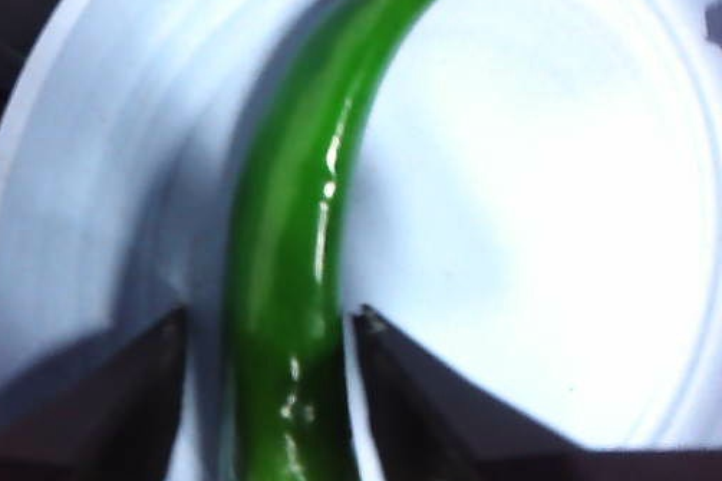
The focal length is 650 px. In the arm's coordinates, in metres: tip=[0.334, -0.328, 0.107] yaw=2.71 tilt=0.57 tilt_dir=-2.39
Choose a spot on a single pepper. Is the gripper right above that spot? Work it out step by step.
Single pepper: at (299, 223)
Where the gripper would land: (273, 327)
Error right in the picture ≈ 0.003 m
Error up in the picture ≈ 0.020 m
Picture right, in the arm's axes = (cos(yaw), sin(yaw)) = (cos(2.71), sin(2.71)) = (-0.908, 0.418)
Picture up, in the arm's axes = (-sin(yaw), cos(yaw)) = (-0.418, -0.908)
Move = error right × picture right + error up × picture up = 0.003 × (-0.908, 0.418) + 0.020 × (-0.418, -0.908) = (-0.011, -0.017) m
Target = tip + move = (0.334, -0.328) + (-0.011, -0.017) = (0.323, -0.345) m
Length of the move = √((-0.011)² + (-0.017)²) = 0.02025 m
Lined up (within 0.02 m)? 0.02025 ≥ 0.02, so no
